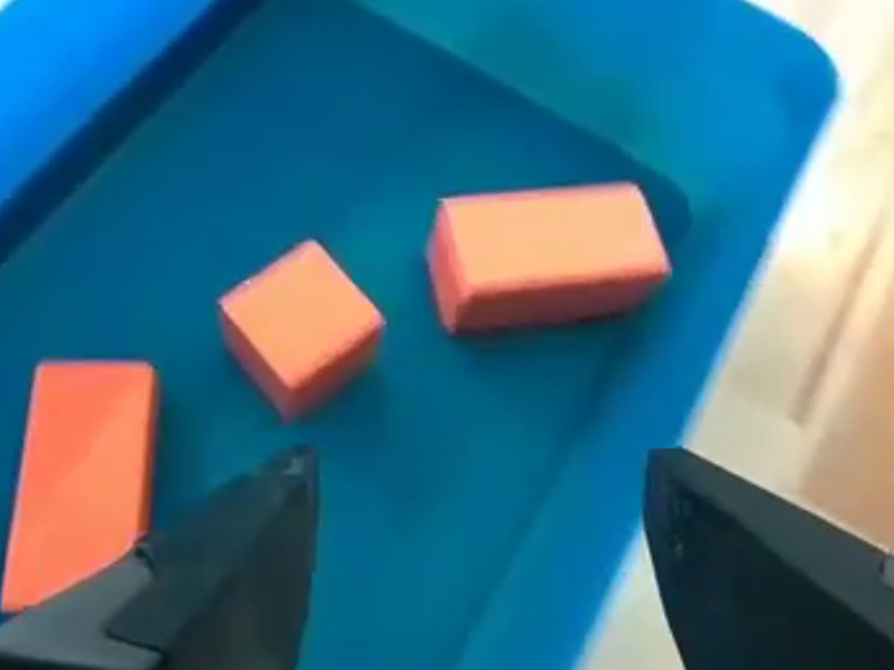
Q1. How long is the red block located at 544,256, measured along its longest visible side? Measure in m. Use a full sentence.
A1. Along its longest axis, the red block located at 544,256 measures 0.065 metres.

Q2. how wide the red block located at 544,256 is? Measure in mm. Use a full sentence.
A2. Width-wise, the red block located at 544,256 comes in at 38 millimetres.

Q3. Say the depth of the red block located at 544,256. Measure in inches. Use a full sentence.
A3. Seen from the camera, the red block located at 544,256 lies at a depth of 9.0 inches.

